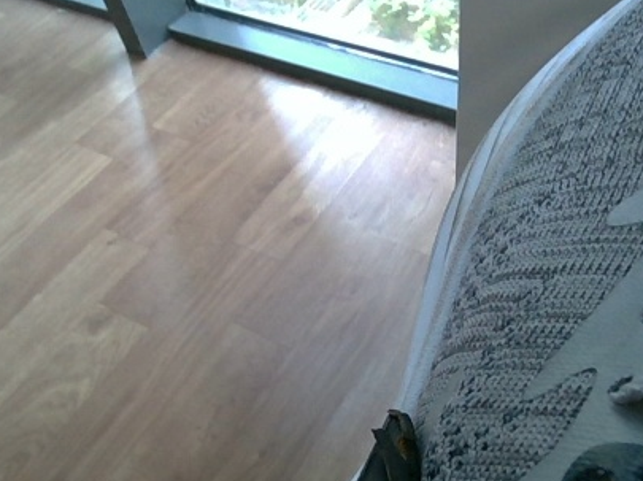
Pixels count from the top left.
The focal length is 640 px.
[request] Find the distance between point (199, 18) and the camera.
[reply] Around 1.72m.
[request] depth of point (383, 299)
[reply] Around 1.06m.
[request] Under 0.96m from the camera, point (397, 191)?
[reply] No.
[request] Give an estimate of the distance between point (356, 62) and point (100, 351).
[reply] Around 0.86m.
